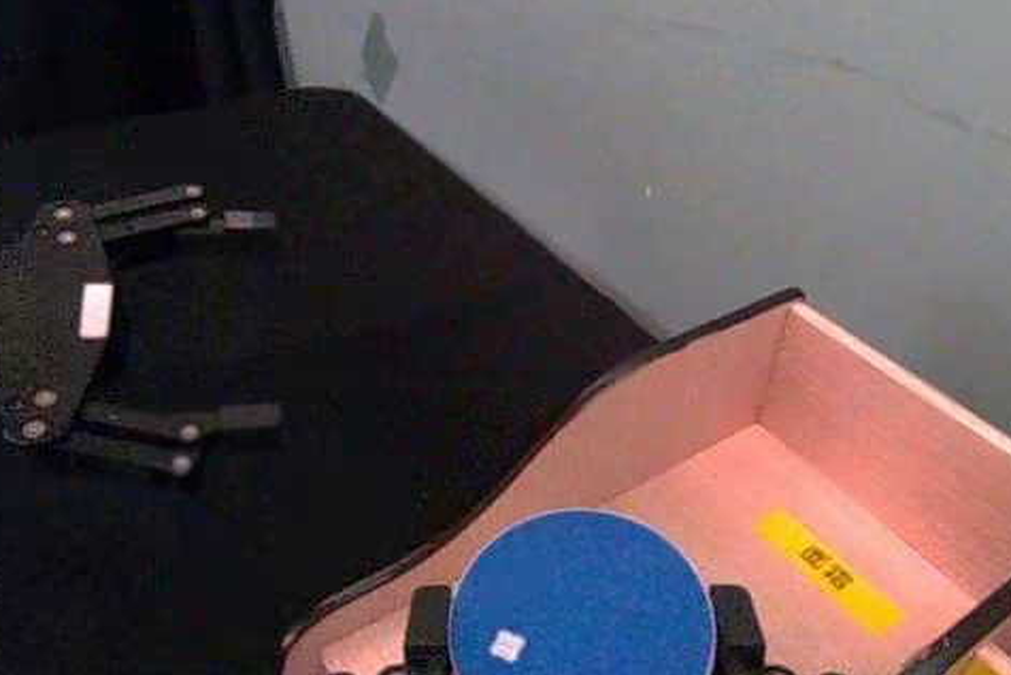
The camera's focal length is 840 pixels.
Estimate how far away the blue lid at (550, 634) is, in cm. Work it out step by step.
Physical size ≈ 4.7 cm
Opposite edges: (450, 634), (714, 634)
Apparent size = 714 - 450 = 264 px
Distance from the camera = focal length · physical size / apparent size = 840 · 4.7 / 264 = 15.0 cm
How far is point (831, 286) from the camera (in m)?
0.372
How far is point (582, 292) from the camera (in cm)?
51.7
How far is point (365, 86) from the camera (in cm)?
73.0
